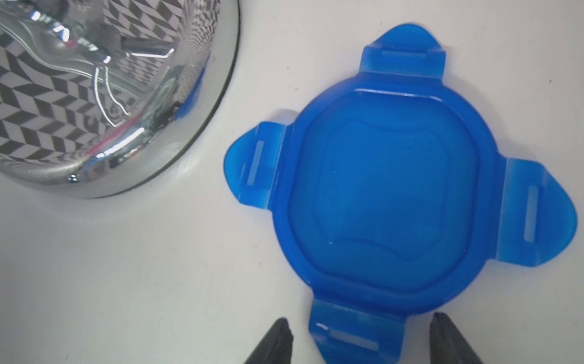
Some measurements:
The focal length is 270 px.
Along the viewing direction, how far away is the spot at pixel <563, 106>?
A: 8.7 centimetres
B: 4.1 centimetres
C: 18.2 centimetres
D: 2.0 centimetres
Answer: A
How much distance separates the camera from the spot at pixel <377, 215>?
A: 9.8 centimetres
B: 6.7 centimetres
C: 21.0 centimetres
D: 14.4 centimetres
Answer: A
What's the depth to the spot at pixel <254, 297>?
A: 5.8 centimetres
B: 8.3 centimetres
C: 11.9 centimetres
Answer: C
How far off is the spot at pixel <404, 333> from whoever took this picture?
A: 16.2 centimetres
B: 8.6 centimetres
Answer: B
Answer this for the image: the spot at pixel <146, 246> closer to the camera than the spot at pixel <548, 133>?
A: Yes
B: No
Answer: B
Estimate the camera's range to the spot at pixel <400, 95>.
A: 10.5 centimetres
B: 6.0 centimetres
Answer: A
Distance, the spot at pixel <377, 215> to the spot at pixel <400, 95>?
A: 15.0 centimetres
B: 10.2 centimetres
C: 6.9 centimetres
D: 4.7 centimetres
Answer: D
how far between the spot at pixel <563, 106> and the spot at pixel <254, 297>
A: 14.1 centimetres
B: 46.3 centimetres
C: 25.6 centimetres
Answer: A
